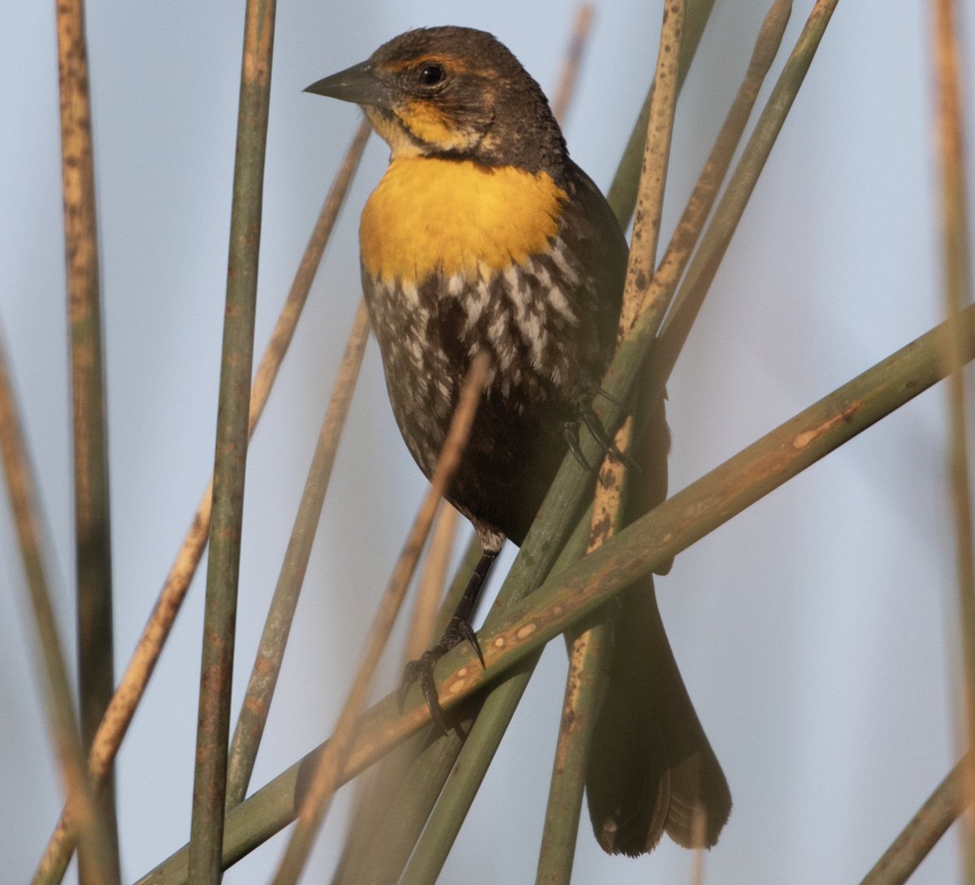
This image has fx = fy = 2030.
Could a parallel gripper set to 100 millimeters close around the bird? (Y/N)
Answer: Y.
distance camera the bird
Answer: 496 millimeters.
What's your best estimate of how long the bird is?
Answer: 210 millimeters.
